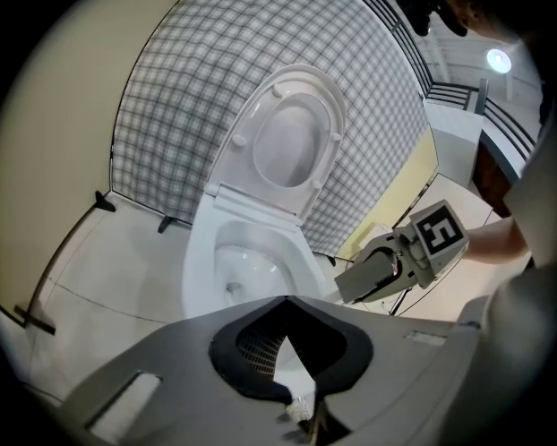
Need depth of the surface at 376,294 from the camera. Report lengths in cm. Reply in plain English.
The surface at 376,294 is at a depth of 17.6 cm.
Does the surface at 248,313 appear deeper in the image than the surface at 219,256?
Nope.
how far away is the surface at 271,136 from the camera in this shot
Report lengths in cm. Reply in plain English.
From the look of it, the surface at 271,136 is 41.2 cm from the camera.
